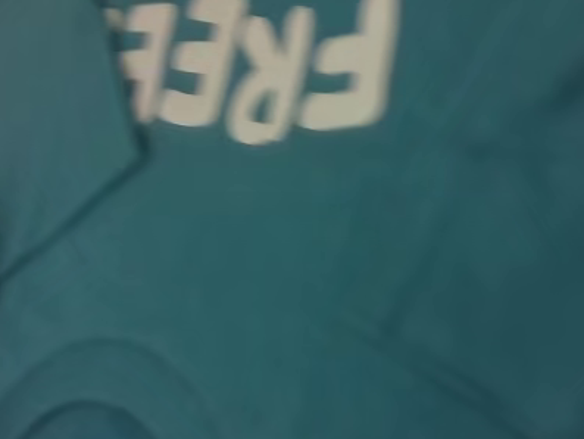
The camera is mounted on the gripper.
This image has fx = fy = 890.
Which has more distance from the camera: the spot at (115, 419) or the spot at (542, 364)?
the spot at (115, 419)

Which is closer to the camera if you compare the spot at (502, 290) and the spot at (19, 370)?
the spot at (502, 290)

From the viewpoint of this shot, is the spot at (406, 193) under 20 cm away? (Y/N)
N

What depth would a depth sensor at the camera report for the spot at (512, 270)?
approx. 22.9 cm

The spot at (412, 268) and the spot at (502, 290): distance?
approx. 3.0 cm

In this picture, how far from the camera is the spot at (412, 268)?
approx. 25.1 cm

